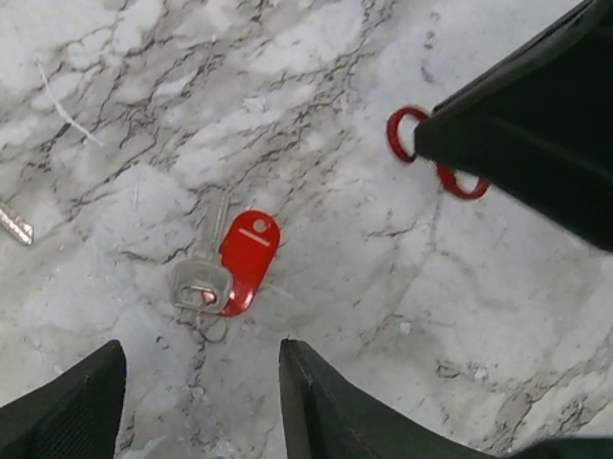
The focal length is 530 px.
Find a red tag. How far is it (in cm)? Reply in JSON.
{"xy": [252, 241], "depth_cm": 22.6}
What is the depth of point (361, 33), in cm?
26.4
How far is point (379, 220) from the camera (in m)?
0.249
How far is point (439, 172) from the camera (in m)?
0.264
